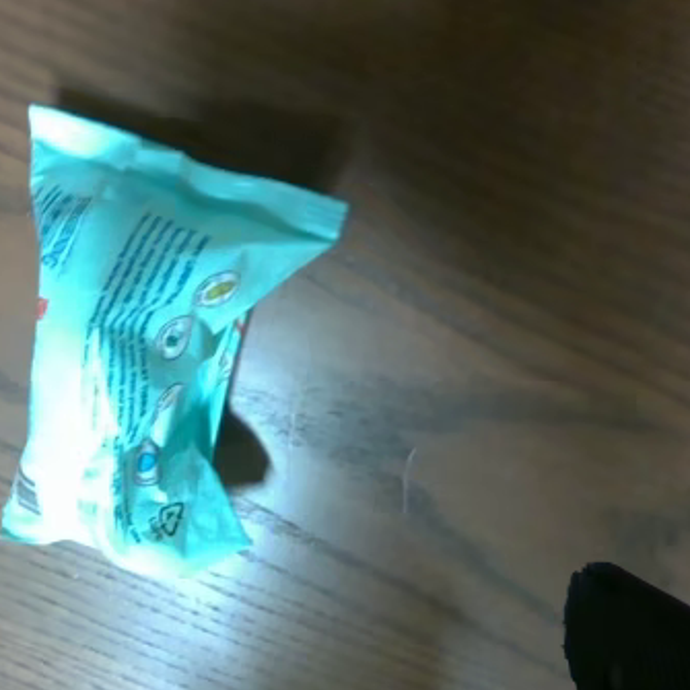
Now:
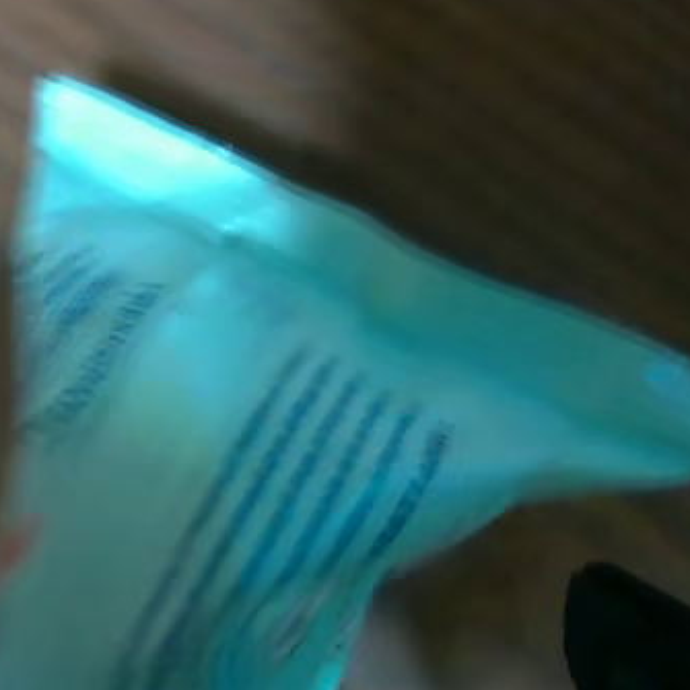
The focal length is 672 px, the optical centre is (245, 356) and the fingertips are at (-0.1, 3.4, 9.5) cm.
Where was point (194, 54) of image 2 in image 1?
[103, 78]
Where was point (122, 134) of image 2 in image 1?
[69, 128]
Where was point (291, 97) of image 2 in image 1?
[156, 93]
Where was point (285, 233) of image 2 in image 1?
[145, 165]
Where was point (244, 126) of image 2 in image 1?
[134, 111]
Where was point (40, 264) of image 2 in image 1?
[39, 195]
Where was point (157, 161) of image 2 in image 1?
[86, 139]
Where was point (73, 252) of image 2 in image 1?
[52, 187]
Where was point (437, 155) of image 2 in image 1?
[238, 113]
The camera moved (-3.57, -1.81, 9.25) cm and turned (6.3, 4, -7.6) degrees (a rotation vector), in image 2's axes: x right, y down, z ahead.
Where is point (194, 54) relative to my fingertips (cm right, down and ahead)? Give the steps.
In image 1: (103, 78)
Lens distortion: small
With the camera's turn undone = (103, 78) rotated by (-6.3, -4, 7.6) degrees = (93, 139)
Disparity in x = 93 - 194 = -101 px
Pixels from centre = 93 - 245 = -152 px
Depth = (focal length * move right - pixels from centre * move ahead) / disparity = (672 * (-3.57) - (-152) * 9.25) / (-101) = (-2399.04 - (-1406)) / (-101) = -993.04 / (-101) = 9.8 cm
Right of the camera = (x - centre x) * depth / focal length = (194 - 245) * 9.8 / 672 = -0.7 cm
Down from the camera = (y - centre y) * depth / focal length = (54 - 356) * 9.8 / 672 = -4.4 cm
From the fingertips = (right, down, depth) - fingertips = (-0.7, -4.4, 9.8) - (-0.1, 3.4, 9.5) = (-0.6, -7.8, 0.3) cm
Between the fingers? no
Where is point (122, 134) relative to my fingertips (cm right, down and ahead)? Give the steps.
In image 1: (69, 128)
Lens distortion: small
With the camera's turn undone = (69, 128) rotated by (-6.3, -4, 7.6) degrees = (51, 180)
Disparity in x = 51 - 122 = -71 px
Pixels from centre = 51 - 245 = -194 px
Depth = (focal length * move right - pixels from centre * move ahead) / disparity = (672 * (-3.57) - (-194) * 9.25) / (-71) = (-2399.04 - (-1794.5)) / (-71) = -604.54 / (-71) = 8.5 cm
Right of the camera = (x - centre x) * depth / focal length = (122 - 245) * 8.5 / 672 = -1.6 cm
Down from the camera = (y - centre y) * depth / focal length = (134 - 356) * 8.5 / 672 = -2.8 cm
From the fingertips = (right, down, depth) - fingertips = (-1.6, -2.8, 8.5) - (-0.1, 3.4, 9.5) = (-1.5, -6.2, -1.0) cm
Between the fingers? no
